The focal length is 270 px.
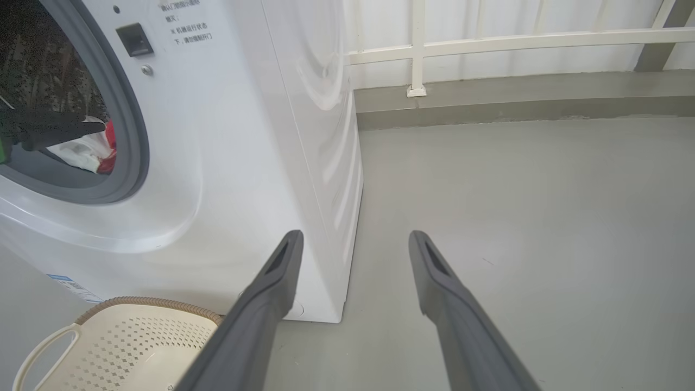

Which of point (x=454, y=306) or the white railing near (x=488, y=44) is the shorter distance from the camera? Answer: point (x=454, y=306)
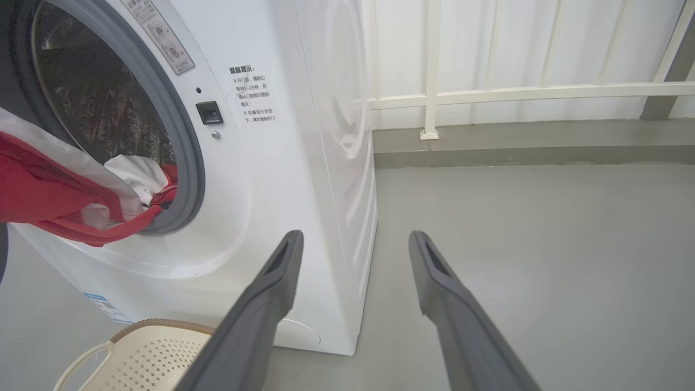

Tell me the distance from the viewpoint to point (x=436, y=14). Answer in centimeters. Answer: 89.7
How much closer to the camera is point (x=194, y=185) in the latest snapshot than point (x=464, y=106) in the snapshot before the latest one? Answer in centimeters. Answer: 62.4
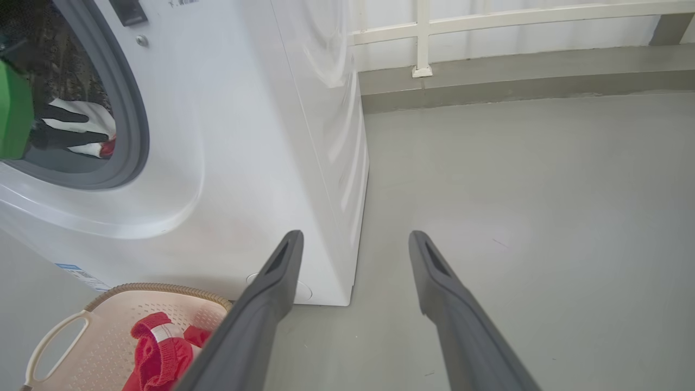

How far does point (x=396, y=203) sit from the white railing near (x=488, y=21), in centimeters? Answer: 79.1
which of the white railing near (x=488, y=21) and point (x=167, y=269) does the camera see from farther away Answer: white railing near (x=488, y=21)
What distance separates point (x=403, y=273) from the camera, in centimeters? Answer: 53.2
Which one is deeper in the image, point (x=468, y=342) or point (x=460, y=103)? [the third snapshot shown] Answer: point (x=460, y=103)
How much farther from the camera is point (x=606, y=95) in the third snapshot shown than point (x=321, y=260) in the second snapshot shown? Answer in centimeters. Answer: 50.7
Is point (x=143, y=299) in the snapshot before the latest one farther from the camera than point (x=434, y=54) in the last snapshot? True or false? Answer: false
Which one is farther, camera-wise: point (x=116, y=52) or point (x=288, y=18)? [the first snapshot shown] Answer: point (x=288, y=18)
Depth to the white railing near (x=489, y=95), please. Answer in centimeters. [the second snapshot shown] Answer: 103.7
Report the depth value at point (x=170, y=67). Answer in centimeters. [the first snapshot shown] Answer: 21.2
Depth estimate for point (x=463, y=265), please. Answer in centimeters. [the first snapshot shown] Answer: 55.6
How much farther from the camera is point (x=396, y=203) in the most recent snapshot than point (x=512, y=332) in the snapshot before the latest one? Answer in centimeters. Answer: 16.0
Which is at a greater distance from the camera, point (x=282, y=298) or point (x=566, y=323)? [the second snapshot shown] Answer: point (x=566, y=323)
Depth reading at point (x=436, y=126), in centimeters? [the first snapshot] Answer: 101.2
